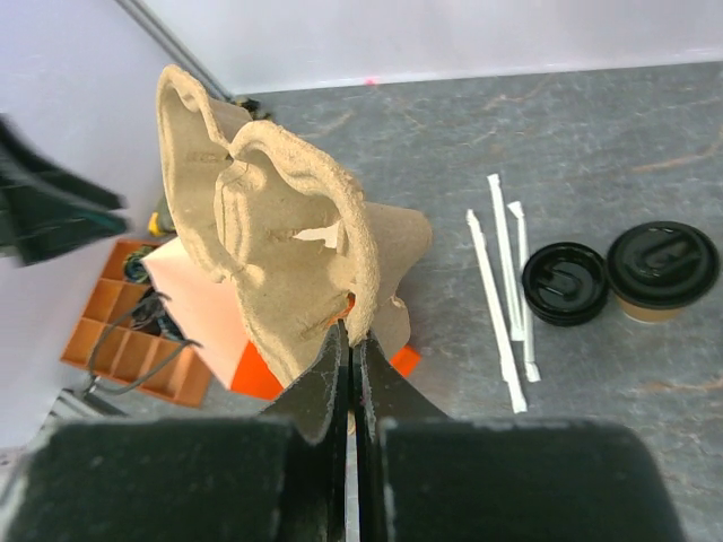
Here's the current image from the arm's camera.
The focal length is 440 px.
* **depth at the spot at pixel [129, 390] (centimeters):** 74.1
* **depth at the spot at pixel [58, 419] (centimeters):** 84.4
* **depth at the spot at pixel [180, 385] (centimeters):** 67.7
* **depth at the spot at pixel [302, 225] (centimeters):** 18.7
